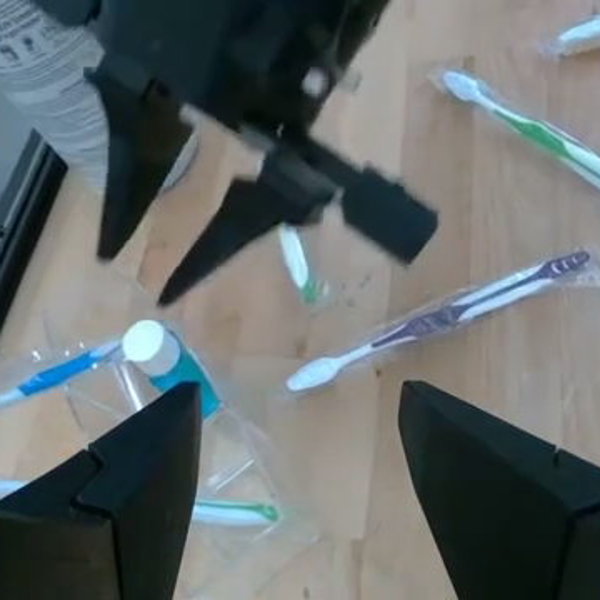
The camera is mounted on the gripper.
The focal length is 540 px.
Operator: Hooking the white cap seen at (149, 344) and towing it rightward across the picture would take it which way, toward the centre or away from the centre?
Robot: toward the centre
Operator: To get the white cap seen at (149, 344) more centred, should the arm rotate the camera a bit right?
Robot: no
